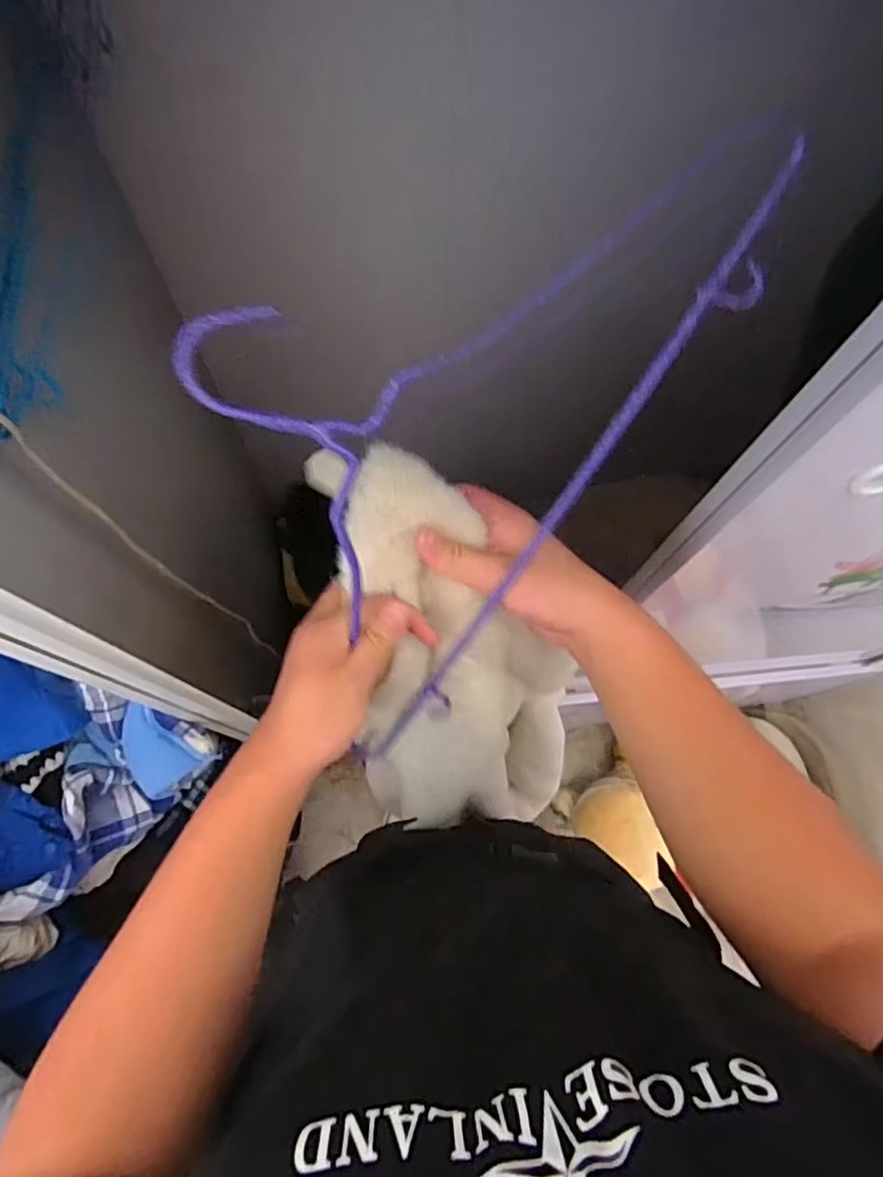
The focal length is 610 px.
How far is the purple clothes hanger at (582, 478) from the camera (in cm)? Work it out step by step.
Edges: (172, 358), (799, 170)
Actual size ≈ 39.9 cm
Size in pixels = √((799 - 172)² + (358 - 170)²) = 655 px
Distance = focal length · actual size / size in pixels = 610 · 39.9 / 655 = 37.2 cm
